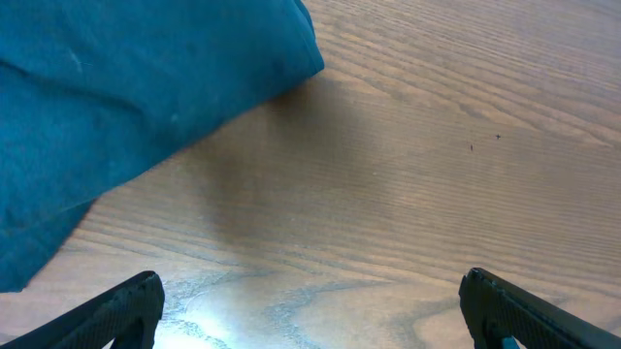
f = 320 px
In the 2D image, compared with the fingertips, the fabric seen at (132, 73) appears higher.
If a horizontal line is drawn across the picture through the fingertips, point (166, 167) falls above it.
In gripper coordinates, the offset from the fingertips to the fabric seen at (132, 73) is 11.6 cm to the left, 4.2 cm up and 13.9 cm forward.
